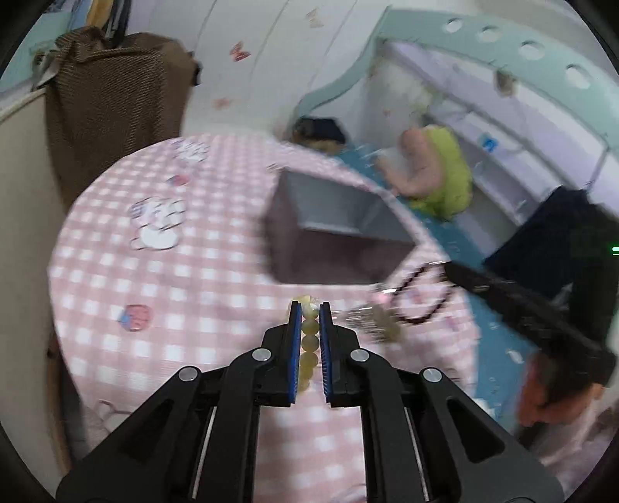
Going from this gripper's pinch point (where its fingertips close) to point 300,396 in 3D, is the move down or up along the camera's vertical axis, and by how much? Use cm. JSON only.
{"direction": "down", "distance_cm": 7.0}

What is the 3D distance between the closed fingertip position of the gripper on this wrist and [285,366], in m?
0.06

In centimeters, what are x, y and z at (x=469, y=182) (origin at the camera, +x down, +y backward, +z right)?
(-46.3, -132.8, 110.5)

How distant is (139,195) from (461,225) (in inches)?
77.21

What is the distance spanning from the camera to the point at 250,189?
303mm

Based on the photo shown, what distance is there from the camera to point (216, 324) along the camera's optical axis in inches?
6.31

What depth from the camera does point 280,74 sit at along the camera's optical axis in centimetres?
118.0

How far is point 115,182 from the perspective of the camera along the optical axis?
0.21 m

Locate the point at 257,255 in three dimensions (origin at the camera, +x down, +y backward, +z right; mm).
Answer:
(6, -227, -50)

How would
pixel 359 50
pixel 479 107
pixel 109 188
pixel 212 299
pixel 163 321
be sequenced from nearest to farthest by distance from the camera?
pixel 163 321, pixel 212 299, pixel 109 188, pixel 359 50, pixel 479 107

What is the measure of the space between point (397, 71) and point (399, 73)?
2.2 cm

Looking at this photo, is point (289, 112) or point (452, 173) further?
point (289, 112)

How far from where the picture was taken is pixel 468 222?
1.53 m

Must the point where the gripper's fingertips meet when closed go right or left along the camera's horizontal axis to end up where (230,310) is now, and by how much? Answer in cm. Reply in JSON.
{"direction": "left", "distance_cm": 6.1}

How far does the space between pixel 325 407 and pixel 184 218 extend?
21.7cm

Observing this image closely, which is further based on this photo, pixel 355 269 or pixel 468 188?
pixel 468 188

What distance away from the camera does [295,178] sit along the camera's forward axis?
0.786 feet

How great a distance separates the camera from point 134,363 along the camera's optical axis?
0.11 m

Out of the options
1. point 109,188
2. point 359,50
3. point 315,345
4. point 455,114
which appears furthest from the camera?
point 455,114

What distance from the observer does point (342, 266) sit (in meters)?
0.22

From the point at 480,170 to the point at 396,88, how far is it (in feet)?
2.94

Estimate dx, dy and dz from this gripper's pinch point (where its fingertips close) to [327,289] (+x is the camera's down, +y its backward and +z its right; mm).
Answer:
(5, -101, 17)

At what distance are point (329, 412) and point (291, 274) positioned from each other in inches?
4.72

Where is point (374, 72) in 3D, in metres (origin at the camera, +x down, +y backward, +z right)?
(-1.271, -1.325, 0.466)

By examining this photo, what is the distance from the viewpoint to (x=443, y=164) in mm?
1276

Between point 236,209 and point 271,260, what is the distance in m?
0.08

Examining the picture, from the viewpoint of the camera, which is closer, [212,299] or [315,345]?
[315,345]
